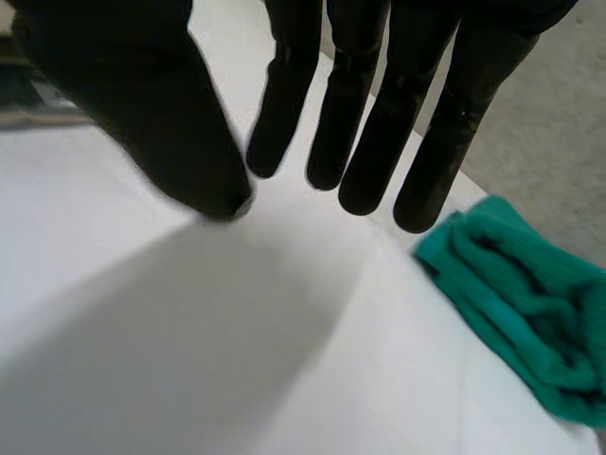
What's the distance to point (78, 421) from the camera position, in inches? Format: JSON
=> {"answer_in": 4.5}
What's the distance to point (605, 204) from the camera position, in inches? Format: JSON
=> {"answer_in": 22.3}
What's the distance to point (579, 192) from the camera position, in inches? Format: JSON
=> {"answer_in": 22.6}
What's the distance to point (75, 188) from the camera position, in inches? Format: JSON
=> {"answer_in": 6.7}
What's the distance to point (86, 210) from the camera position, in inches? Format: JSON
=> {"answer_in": 6.5}
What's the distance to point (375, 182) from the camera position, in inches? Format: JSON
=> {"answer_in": 5.0}
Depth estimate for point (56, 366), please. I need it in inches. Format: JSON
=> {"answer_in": 4.8}
